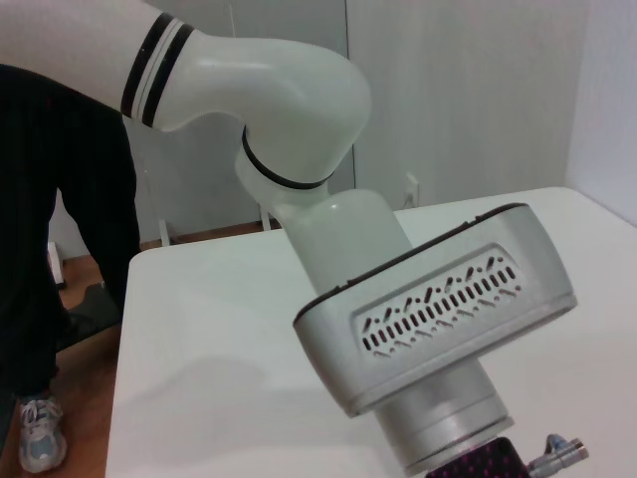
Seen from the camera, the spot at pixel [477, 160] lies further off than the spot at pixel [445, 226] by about 2 ft.
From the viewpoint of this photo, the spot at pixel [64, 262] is 7 ft away.
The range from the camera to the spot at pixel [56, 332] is 5 ft.
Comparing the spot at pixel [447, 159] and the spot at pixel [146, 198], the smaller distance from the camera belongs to the spot at pixel [447, 159].
